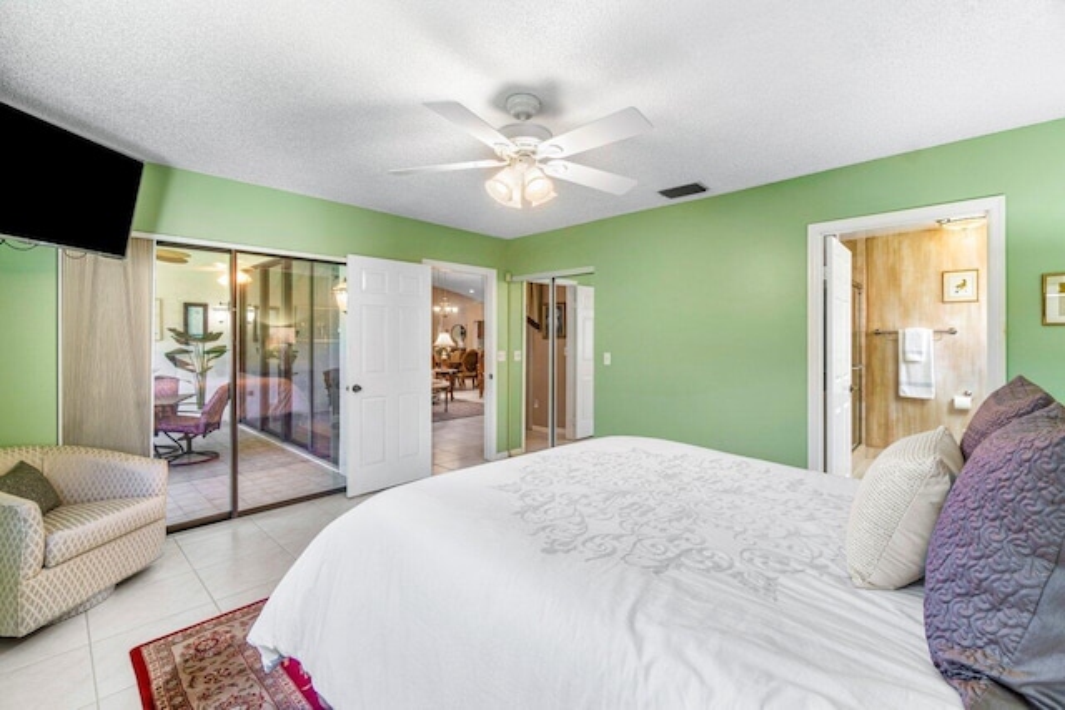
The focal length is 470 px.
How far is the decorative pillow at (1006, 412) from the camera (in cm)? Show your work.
Endpoints: (959, 448), (1046, 391)
Physical size ≈ 29.8 cm
Apparent size = √((1046 - 959)² + (448 - 391)²) = 104 px
Depth = focal length · physical size / apparent size = 470 · 29.8 / 104 = 134.7 cm
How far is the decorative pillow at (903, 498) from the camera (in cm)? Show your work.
Endpoints: (928, 430), (869, 589)
Physical size ≈ 38.6 cm
Apparent size = √((928 - 869)² + (589 - 430)²) = 170 px
Depth = focal length · physical size / apparent size = 470 · 38.6 / 170 = 106.7 cm
